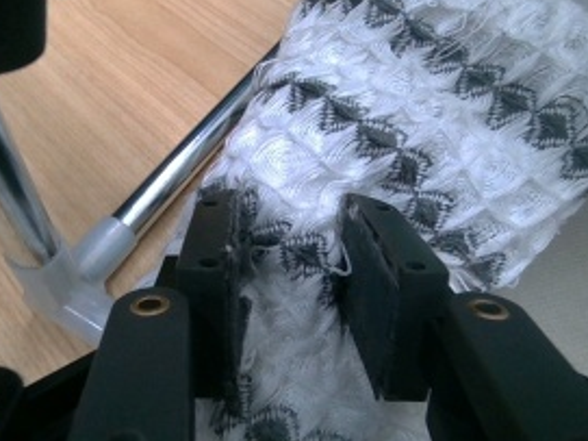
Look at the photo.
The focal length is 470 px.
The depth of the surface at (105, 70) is 16.1 centimeters.
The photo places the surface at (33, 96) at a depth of 15.0 centimeters.
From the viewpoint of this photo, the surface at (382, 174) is 10.0 centimeters away.
